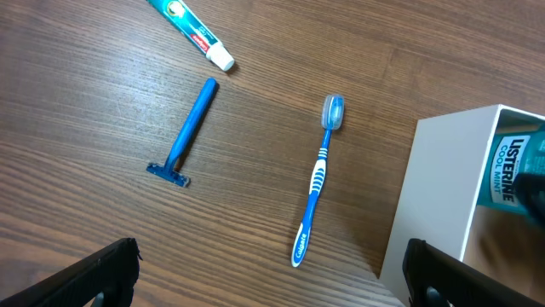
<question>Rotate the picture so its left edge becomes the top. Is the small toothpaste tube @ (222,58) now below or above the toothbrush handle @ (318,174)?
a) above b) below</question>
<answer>a</answer>
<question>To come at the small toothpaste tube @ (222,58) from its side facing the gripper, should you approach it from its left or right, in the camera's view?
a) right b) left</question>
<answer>a</answer>
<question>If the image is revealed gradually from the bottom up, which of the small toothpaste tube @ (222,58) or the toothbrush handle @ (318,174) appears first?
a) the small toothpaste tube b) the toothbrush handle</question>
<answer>b</answer>
